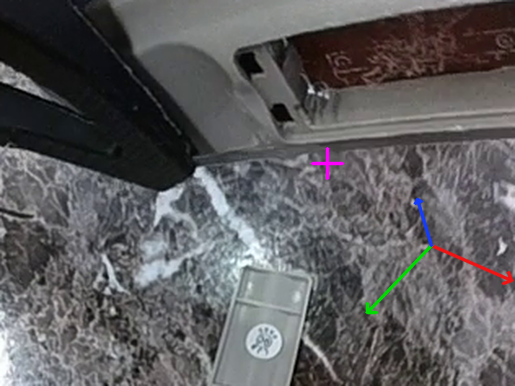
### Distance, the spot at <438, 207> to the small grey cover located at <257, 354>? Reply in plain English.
The distance of the spot at <438, 207> from the small grey cover located at <257, 354> is about 0.085 meters.

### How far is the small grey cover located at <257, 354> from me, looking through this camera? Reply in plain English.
The camera sees the small grey cover located at <257, 354> at a depth of 0.165 meters.

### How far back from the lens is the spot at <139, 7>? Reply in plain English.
From the viewpoint of this photo, the spot at <139, 7> is 0.096 meters away.

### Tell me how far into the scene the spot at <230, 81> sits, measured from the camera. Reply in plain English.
The distance from the camera to the spot at <230, 81> comes out to 0.098 meters.

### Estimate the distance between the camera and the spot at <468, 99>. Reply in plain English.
The distance between the lens and the spot at <468, 99> is 0.085 meters.

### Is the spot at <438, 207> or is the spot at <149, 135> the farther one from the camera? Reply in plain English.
Between the spot at <149, 135> and the spot at <438, 207>, the one that lies farther from the camera is the spot at <438, 207>.

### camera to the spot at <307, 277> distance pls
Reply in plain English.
The camera sees the spot at <307, 277> at a depth of 0.181 meters.

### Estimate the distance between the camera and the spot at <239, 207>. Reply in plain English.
In camera coordinates, the spot at <239, 207> has a depth of 0.197 meters.

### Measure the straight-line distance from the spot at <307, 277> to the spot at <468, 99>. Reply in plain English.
The distance from the spot at <307, 277> to the spot at <468, 99> is 0.106 meters.

